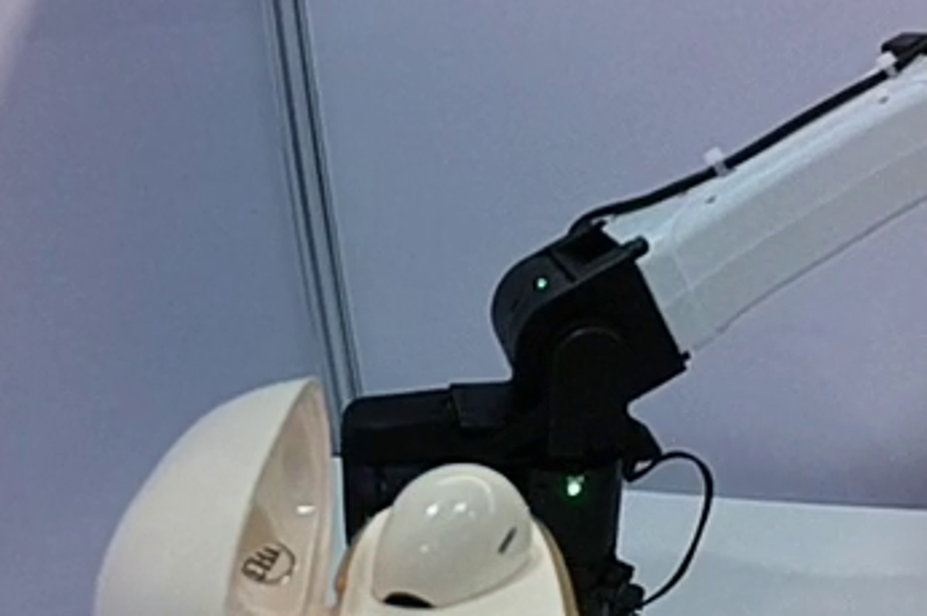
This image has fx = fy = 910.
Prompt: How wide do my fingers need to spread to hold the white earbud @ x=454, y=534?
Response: About 1.4 cm

